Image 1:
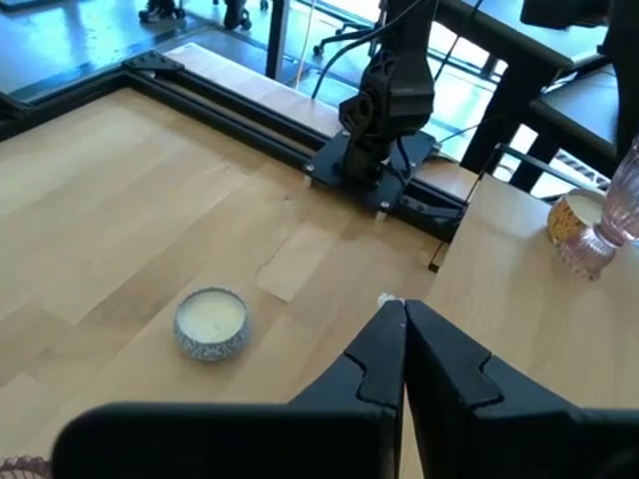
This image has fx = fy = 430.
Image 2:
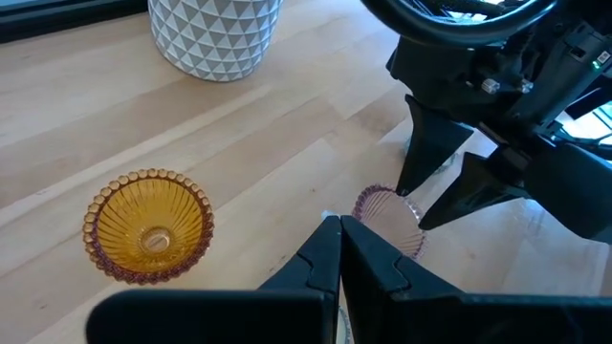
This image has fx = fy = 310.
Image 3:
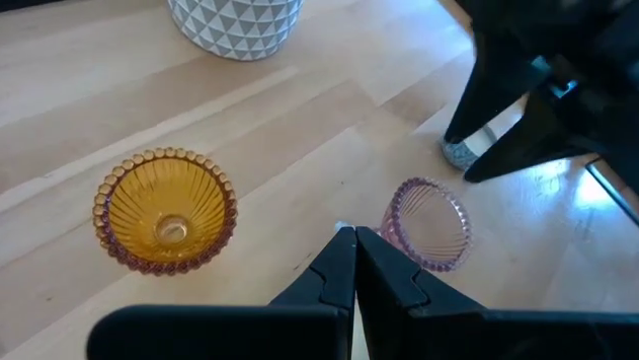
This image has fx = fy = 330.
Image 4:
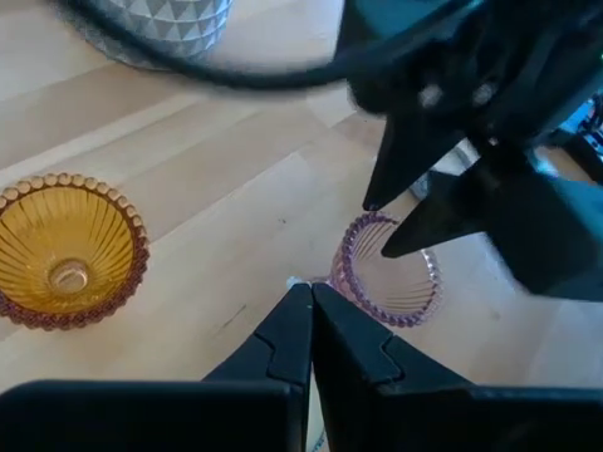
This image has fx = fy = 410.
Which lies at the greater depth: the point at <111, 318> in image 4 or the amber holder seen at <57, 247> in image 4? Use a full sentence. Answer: Given the point at <111, 318> in image 4 and the amber holder seen at <57, 247> in image 4, the farther one from the lens is the point at <111, 318> in image 4.
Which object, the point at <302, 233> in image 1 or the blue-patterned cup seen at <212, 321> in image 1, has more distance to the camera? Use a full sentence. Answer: Of the point at <302, 233> in image 1 and the blue-patterned cup seen at <212, 321> in image 1, the one with the larger depth is the point at <302, 233> in image 1.
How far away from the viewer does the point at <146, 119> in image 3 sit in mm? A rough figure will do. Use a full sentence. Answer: From where the picture was taken, the point at <146, 119> in image 3 is about 280 mm away.
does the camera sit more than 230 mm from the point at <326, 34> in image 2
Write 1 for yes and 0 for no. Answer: 1
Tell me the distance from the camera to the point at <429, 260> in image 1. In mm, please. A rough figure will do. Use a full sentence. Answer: The point at <429, 260> in image 1 appears at a camera distance of 515 mm.
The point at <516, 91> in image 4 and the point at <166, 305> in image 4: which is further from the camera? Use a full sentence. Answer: Between the point at <166, 305> in image 4 and the point at <516, 91> in image 4, the one that lies farther from the camera is the point at <166, 305> in image 4.
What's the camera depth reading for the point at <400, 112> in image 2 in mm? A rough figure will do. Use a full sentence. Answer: The point at <400, 112> in image 2 sits 448 mm from the camera.
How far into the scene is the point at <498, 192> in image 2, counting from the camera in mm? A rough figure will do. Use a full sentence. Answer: The point at <498, 192> in image 2 sits 194 mm from the camera.
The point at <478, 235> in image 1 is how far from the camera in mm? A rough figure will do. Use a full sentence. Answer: The depth of the point at <478, 235> in image 1 is 337 mm.
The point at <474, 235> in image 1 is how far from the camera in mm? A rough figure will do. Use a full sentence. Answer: The point at <474, 235> in image 1 sits 336 mm from the camera.
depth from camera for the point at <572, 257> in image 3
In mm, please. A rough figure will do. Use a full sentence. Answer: Relative to the camera, the point at <572, 257> in image 3 sits at a depth of 402 mm.
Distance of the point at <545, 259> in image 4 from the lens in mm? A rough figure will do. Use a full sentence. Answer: The camera's distance to the point at <545, 259> in image 4 comes out to 141 mm.
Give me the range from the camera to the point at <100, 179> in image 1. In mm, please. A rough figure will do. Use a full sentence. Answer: By my estimate, the point at <100, 179> in image 1 is 513 mm from the camera.
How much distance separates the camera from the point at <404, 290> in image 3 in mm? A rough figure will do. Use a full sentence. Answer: Seen from the camera, the point at <404, 290> in image 3 lies at a depth of 64 mm.
